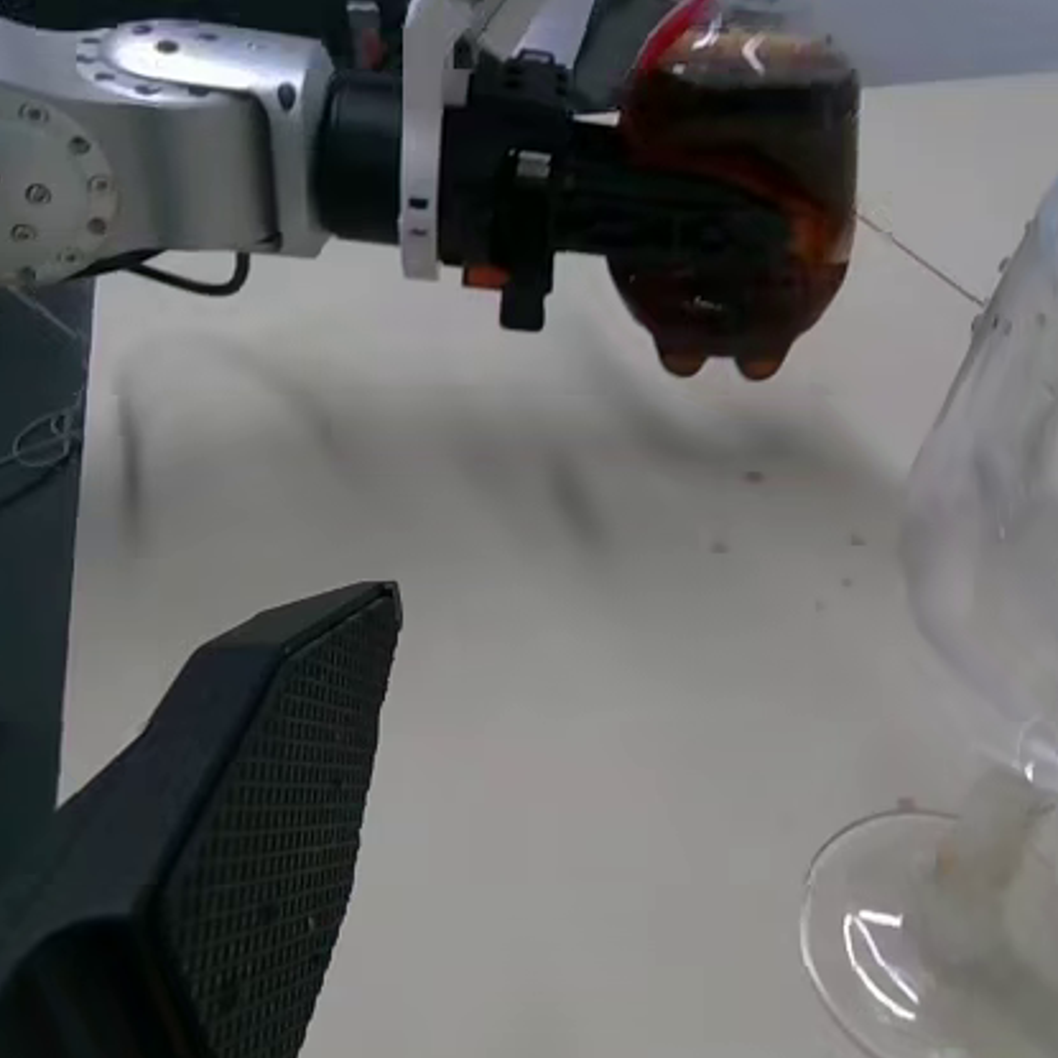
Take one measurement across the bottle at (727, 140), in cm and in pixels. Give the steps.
True span ≈ 6.3 cm
Opposite edges: (625, 136), (854, 145)
Apparent span = √((854 − 625)² + (145 − 136)²) = 229 px
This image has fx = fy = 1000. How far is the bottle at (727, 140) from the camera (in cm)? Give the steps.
Distance = focal length × true span / apparent span = 1000 × 6.3 / 229 = 27.5 cm
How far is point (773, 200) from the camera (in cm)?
27.9
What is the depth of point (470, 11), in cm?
24.9
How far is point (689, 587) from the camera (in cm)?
30.9
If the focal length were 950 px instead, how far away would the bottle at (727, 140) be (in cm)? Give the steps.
Distance = focal length × true span / apparent span = 950 × 6.3 / 229 = 26.1 cm
